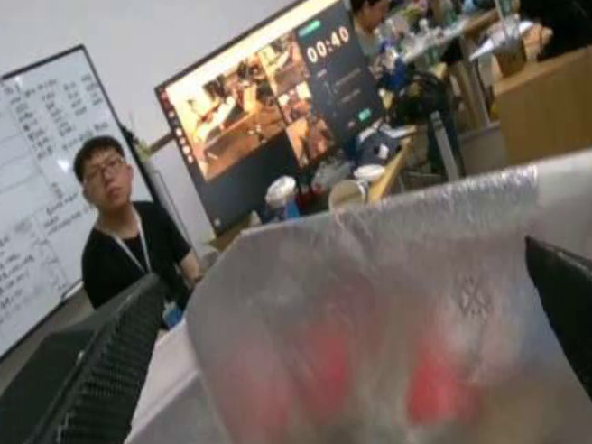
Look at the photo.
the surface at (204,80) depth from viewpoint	4 feet
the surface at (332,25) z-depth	4 feet
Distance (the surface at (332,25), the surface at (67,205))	6 feet
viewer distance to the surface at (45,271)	7 feet
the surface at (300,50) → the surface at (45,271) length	5 feet
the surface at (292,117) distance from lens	4 feet
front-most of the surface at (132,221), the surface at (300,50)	the surface at (300,50)
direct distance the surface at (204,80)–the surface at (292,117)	1 foot
